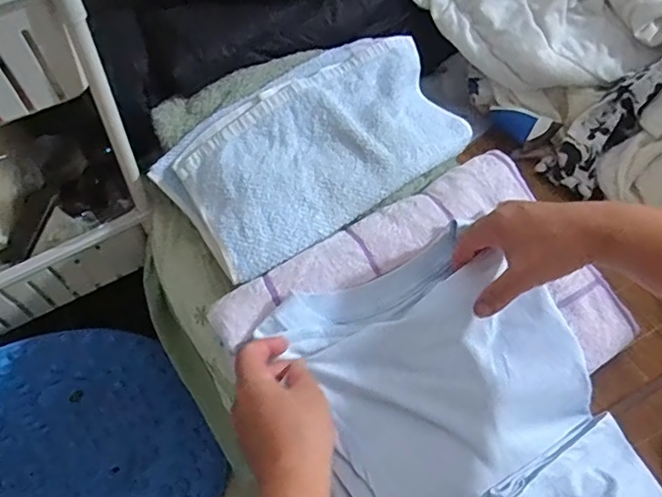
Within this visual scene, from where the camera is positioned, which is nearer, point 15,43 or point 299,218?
point 15,43

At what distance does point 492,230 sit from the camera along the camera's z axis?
439 mm

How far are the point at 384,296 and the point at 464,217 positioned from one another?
0.115m

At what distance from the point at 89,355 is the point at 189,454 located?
0.244m

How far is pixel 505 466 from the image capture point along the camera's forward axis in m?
0.443

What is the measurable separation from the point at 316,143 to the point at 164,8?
22.1 cm

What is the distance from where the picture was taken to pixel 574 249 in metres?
0.395

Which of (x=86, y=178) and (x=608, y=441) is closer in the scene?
(x=608, y=441)

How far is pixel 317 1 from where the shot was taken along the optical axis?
607mm

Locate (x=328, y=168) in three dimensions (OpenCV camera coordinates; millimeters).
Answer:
(-3, -81, 548)

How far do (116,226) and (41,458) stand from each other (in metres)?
0.364

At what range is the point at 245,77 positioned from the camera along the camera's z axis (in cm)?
59.2

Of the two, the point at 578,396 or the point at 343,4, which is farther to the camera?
the point at 343,4

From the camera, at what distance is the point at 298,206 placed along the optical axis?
0.524 metres

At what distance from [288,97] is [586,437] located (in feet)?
1.414

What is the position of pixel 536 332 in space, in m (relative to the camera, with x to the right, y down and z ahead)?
(0.183, 0.074, 0.484)

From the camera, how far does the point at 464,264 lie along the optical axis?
0.482m

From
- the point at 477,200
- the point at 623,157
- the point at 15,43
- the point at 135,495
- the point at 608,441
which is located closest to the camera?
the point at 15,43

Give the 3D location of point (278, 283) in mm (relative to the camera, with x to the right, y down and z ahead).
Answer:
(-47, 31, 492)

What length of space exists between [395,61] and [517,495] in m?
0.450

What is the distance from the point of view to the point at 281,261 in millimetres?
503

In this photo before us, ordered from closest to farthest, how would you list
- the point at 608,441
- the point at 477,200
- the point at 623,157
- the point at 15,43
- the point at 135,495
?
the point at 15,43, the point at 608,441, the point at 477,200, the point at 623,157, the point at 135,495

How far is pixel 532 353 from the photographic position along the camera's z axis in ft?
1.563
